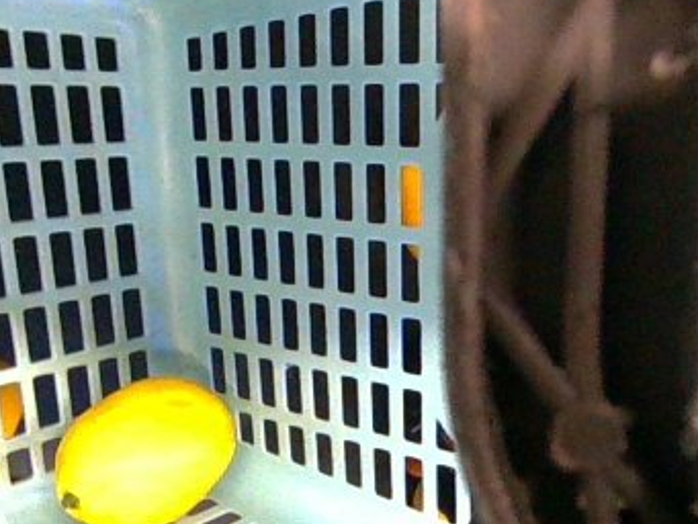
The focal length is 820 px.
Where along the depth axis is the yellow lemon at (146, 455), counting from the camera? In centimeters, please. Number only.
32.2
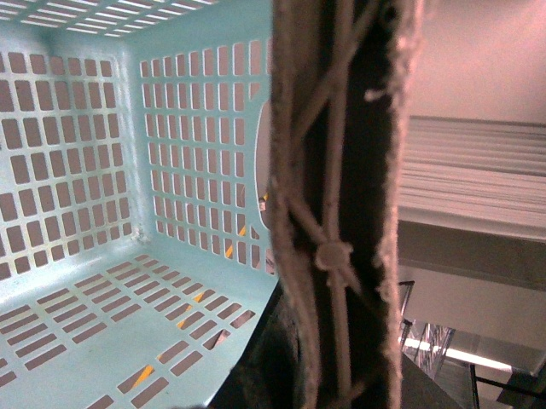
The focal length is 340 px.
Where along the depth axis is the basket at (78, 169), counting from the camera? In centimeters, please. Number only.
29.0
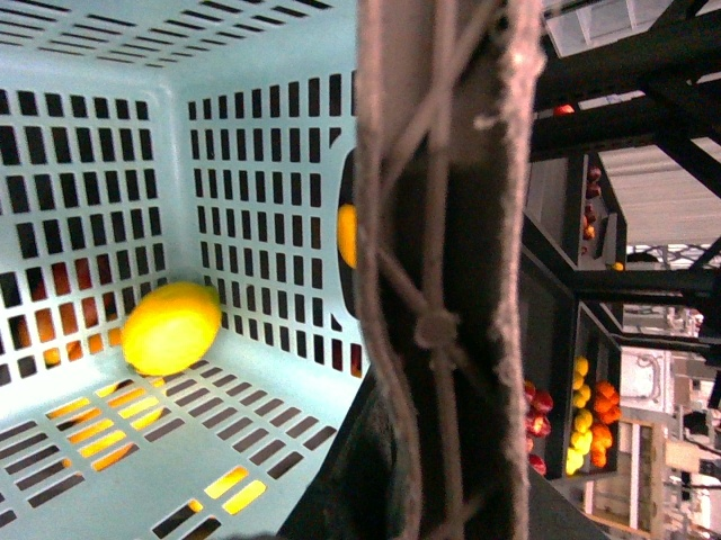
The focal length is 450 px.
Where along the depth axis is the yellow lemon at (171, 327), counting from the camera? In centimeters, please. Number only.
30.0
